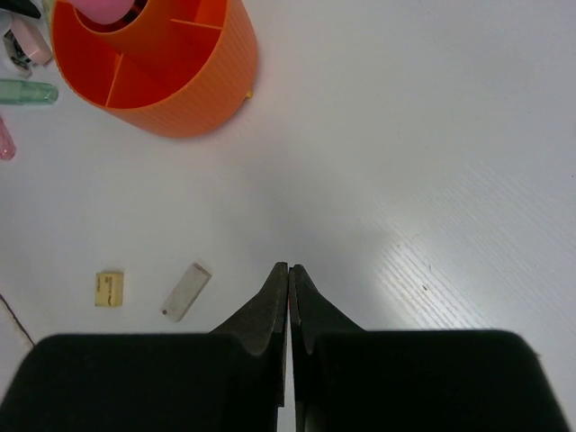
- How wide should I open the fingers to get around the yellowish square block located at x=109, y=288?
A. 1.4 centimeters B. 2.5 centimeters
- B.
- Between the yellowish square block located at x=109, y=288 and the round orange tub located at x=184, y=94, what's the distance?
A. 10.1 centimeters B. 20.4 centimeters
- B.
- Need the farther of the round orange tub and the yellowish square block located at x=109, y=288 from the camera.
A. the round orange tub B. the yellowish square block
- B.
- Report the depth value at the pale oblong block located at x=186, y=291.
A. 50.6 centimeters B. 32.5 centimeters
- B.
